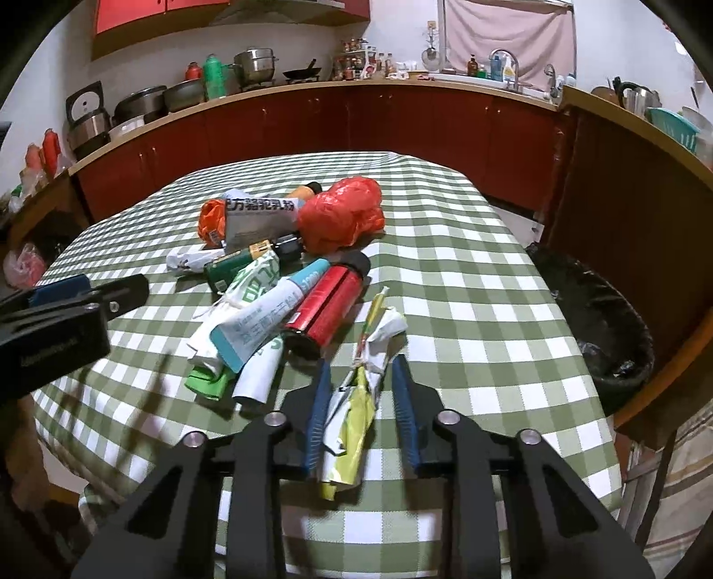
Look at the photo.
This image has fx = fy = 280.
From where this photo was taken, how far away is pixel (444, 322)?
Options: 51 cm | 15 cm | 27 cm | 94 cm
15 cm

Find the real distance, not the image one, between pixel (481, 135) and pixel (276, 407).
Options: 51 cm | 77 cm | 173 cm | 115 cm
173 cm

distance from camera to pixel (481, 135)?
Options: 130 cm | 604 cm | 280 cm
130 cm

